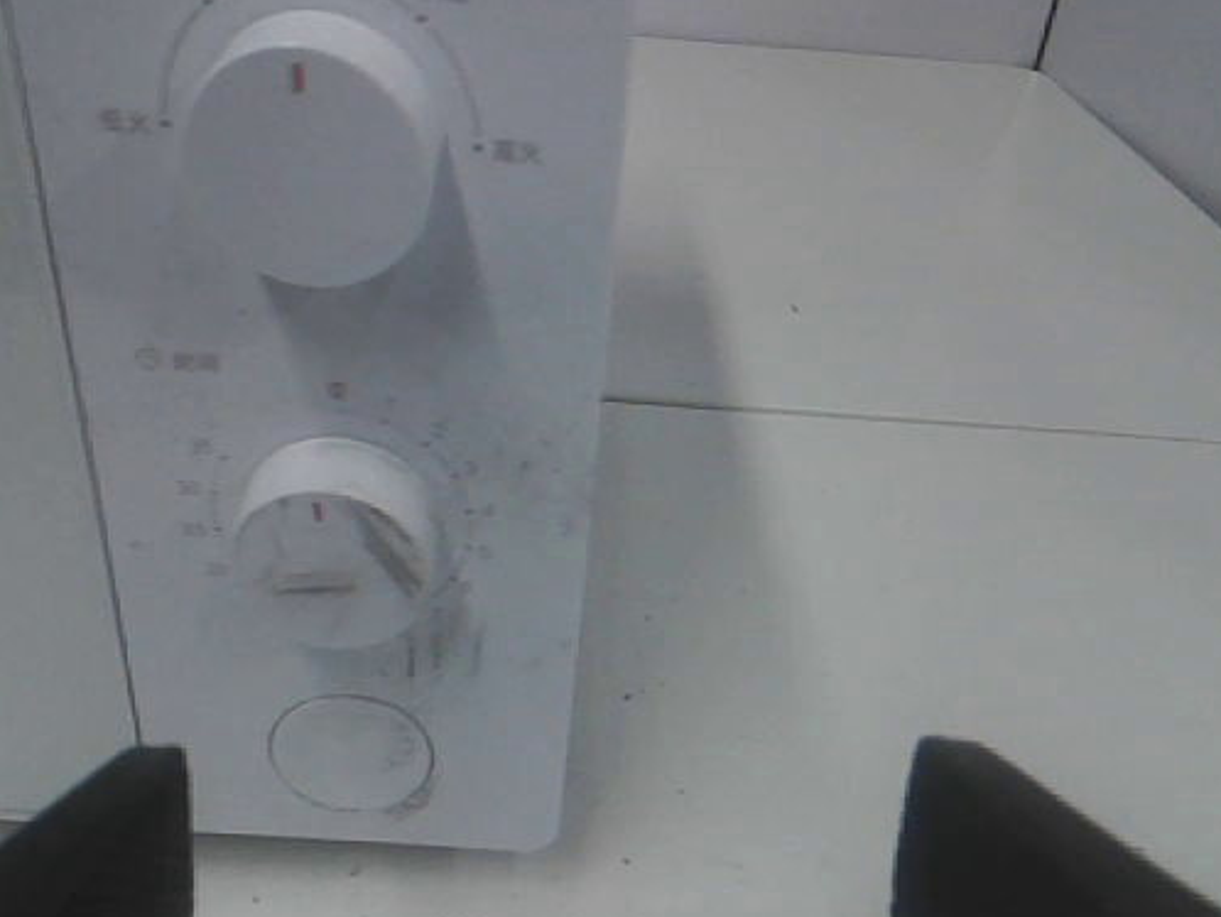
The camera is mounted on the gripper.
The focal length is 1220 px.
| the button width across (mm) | 36 |
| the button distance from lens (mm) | 268 |
